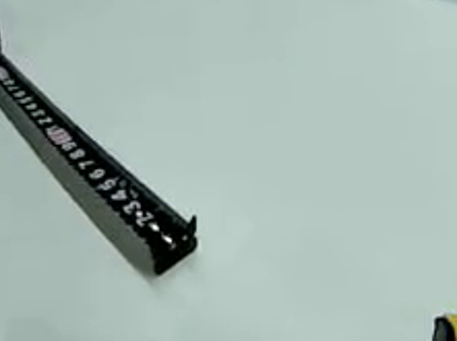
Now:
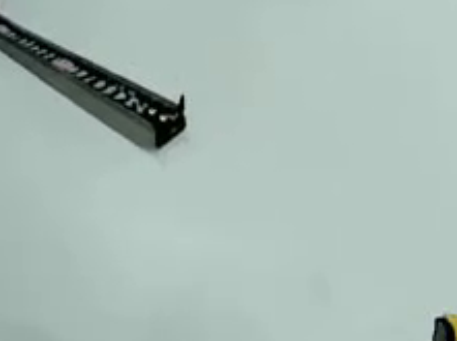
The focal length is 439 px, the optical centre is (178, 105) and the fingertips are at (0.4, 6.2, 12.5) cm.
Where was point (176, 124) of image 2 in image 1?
[183, 246]
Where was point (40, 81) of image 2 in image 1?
[32, 152]
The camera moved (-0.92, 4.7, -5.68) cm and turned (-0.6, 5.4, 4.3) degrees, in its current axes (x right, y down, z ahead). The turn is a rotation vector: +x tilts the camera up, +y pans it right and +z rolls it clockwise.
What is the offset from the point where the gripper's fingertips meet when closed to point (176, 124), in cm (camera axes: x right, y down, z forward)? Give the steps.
Match in image 1: (183, 246)
Lens distortion: small
Corrected for the turn = (183, 246) rotated by (0.6, -5.4, -4.3) degrees = (152, 242)
Disparity in y = 242 - 124 = 118 px
Pixels from centre = 242 - 105 = 137 px
Depth = (focal length * move down - pixels from centre * move ahead) / disparity = (439 * 4.7 - 137 * (-5.68)) / 118 = (2063.3 - (-778.16)) / 118 = 2841.46 / 118 = 24.1 cm
Right of the camera = (x - centre x) * depth / focal length = (176 - 178) * 24.1 / 439 = -0.1 cm
Down from the camera = (y - centre y) * depth / focal length = (124 - 105) * 24.1 / 439 = 1.0 cm
Offset = (right, down, depth) - fingertips = (-0.1, 1.0, 24.1) - (0.4, 6.2, 12.5) = (-0.5, -5.2, 11.6) cm
Between the fingers? no
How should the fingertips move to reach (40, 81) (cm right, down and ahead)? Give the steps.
Match in image 1: (32, 152)
Lens distortion: small
Corrected for the turn = (32, 152) rotated by (0.6, -5.4, -4.3) degrees = (-11, 162)
Disparity in y = 162 - 81 = 81 px
Pixels from centre = 162 - 105 = 57 px
Depth = (focal length * move down - pixels from centre * move ahead) / disparity = (439 * 4.7 - 57 * (-5.68)) / 81 = (2063.3 - (-323.76)) / 81 = 2387.06 / 81 = 29.5 cm
Right of the camera: about -9.6 cm
Down from the camera: about -1.7 cm
Offset = (right, down, depth) - fingertips = (-9.6, -1.7, 29.5) - (0.4, 6.2, 12.5) = (-10.0, -7.9, 17.0) cm
Between the fingers? no
